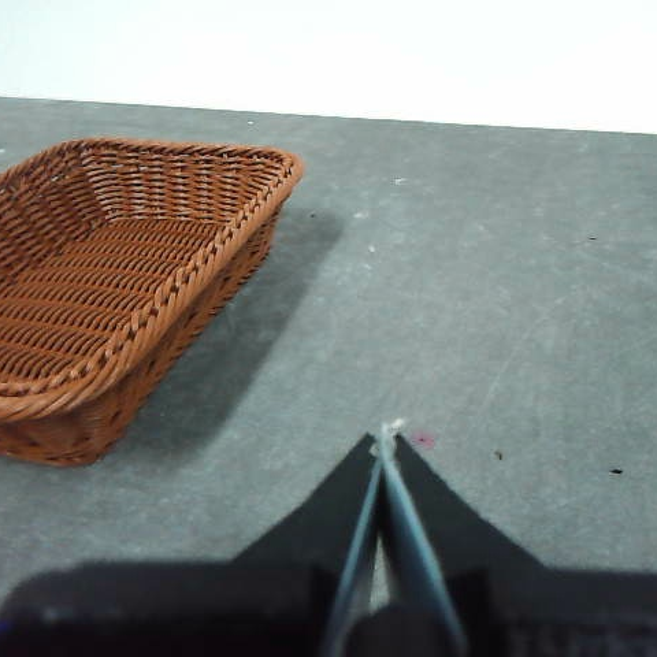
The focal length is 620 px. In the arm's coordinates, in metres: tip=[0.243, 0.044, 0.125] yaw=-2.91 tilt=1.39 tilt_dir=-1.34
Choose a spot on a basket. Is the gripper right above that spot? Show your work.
Basket: pixel (92, 281)
Going straight down, the gripper lands: below the image
Error right in the image ≈ -0.190 m
Error up in the image ≈ 0.258 m
Image right, in the arm's axes = (cos(yaw), sin(yaw)) = (cos(-2.91), sin(-2.91)) = (-0.973, -0.230)
Image up, in the arm's axes = (-sin(yaw), cos(yaw)) = (0.230, -0.973)
Move = error right · image right + error up · image up = -0.190 · (-0.973, -0.230) + 0.258 · (0.230, -0.973) = (0.244, -0.207) m
New position = tip + move = (0.243, 0.044) + (0.244, -0.207) = (0.487, -0.163) m
Distance to move = √(0.244² + (-0.207)²) = 0.320 m
Lined up (within 0.02 m)? 0.320 ≥ 0.02, so no
